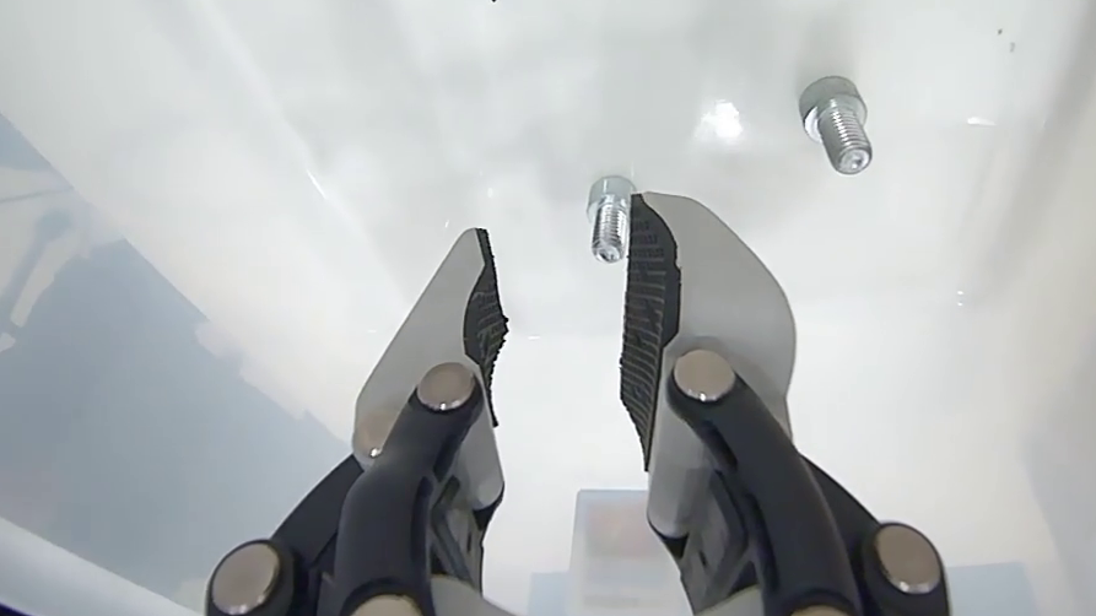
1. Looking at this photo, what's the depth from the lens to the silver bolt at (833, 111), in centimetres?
It's about 11.7 centimetres away.
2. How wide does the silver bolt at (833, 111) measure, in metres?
Around 0.012 metres across.
